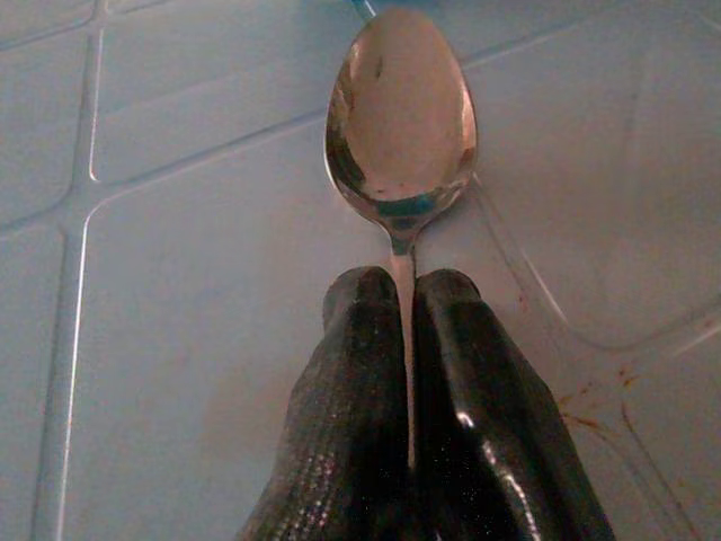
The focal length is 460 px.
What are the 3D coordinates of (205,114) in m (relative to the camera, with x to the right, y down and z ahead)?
(-0.049, -0.048, 0.145)

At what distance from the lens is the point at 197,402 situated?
0.093 metres

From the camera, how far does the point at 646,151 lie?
0.403 ft

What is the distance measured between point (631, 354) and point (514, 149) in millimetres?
61

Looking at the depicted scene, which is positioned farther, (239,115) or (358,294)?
(239,115)

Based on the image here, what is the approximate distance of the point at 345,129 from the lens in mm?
123

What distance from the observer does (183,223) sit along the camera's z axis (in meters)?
0.120

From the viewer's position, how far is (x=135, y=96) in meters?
0.154

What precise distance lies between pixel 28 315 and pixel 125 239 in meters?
0.028

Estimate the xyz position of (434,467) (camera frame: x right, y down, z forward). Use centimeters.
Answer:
(1.2, 3.1, 7.0)

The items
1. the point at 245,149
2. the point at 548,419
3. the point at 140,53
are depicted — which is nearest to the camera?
the point at 548,419

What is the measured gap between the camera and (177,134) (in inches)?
5.54

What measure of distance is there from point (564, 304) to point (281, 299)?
63 millimetres

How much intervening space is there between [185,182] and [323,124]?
0.142 ft

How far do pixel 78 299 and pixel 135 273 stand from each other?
1.4 cm

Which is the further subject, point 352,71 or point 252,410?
point 352,71

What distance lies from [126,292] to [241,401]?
42 mm

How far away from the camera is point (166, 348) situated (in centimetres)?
10.1

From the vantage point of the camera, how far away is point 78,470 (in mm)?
87

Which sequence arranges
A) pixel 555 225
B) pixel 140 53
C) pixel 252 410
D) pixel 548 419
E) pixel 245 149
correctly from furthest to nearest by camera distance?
pixel 140 53 → pixel 245 149 → pixel 555 225 → pixel 252 410 → pixel 548 419

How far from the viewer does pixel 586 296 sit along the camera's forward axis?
100 millimetres

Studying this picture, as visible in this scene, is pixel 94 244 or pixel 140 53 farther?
pixel 140 53

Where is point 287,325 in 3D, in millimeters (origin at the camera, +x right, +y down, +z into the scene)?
(-16, 13, 101)
